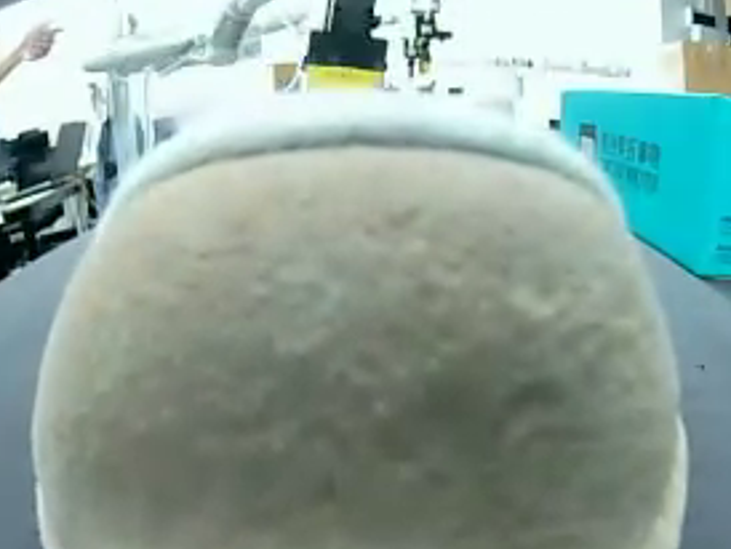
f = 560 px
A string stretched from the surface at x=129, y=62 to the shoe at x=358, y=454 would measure 206.5 centimetres.
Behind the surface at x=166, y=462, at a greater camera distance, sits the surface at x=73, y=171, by 206.0 centimetres.
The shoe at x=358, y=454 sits 4.5 centimetres from the camera.
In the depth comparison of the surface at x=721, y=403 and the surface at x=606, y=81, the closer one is the surface at x=721, y=403.
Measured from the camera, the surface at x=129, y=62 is 176.4 centimetres away.
